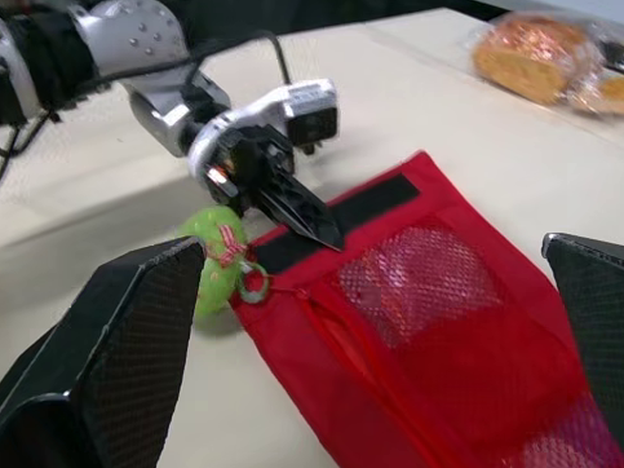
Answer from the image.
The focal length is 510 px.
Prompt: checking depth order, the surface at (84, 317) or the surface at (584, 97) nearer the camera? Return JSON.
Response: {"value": "surface at (84, 317)"}

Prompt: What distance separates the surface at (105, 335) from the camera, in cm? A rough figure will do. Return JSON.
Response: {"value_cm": 6}

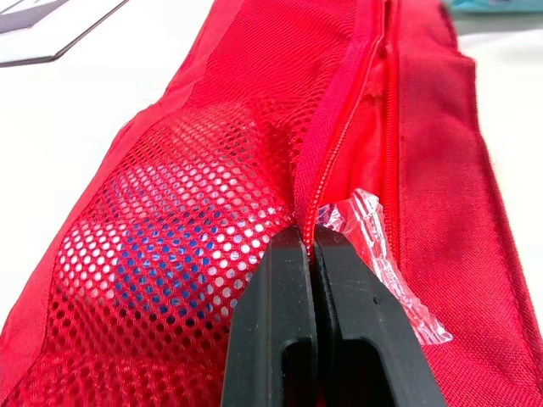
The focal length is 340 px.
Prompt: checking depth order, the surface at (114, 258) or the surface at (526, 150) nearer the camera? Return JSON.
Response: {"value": "surface at (114, 258)"}

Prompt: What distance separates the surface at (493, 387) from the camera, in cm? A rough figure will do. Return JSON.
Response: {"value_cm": 8}

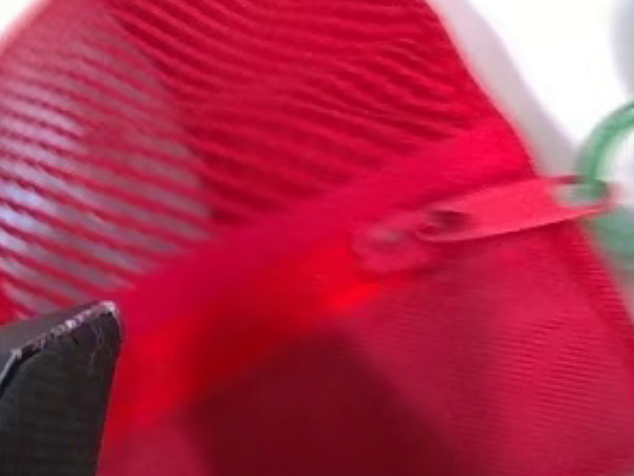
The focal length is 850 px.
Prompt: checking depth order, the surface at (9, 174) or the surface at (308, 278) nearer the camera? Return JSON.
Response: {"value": "surface at (308, 278)"}

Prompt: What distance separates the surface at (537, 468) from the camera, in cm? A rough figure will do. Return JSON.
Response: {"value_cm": 10}

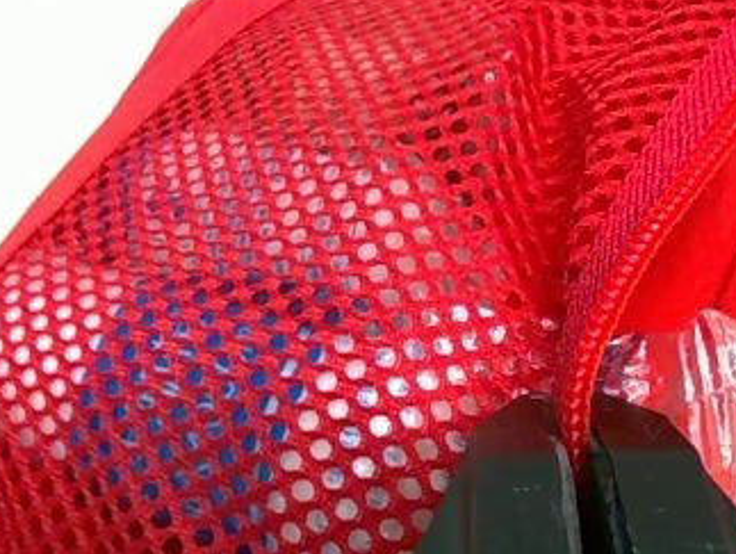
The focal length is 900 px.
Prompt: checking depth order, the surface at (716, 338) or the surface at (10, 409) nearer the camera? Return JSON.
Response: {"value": "surface at (716, 338)"}

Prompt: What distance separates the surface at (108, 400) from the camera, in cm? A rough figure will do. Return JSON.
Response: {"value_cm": 11}

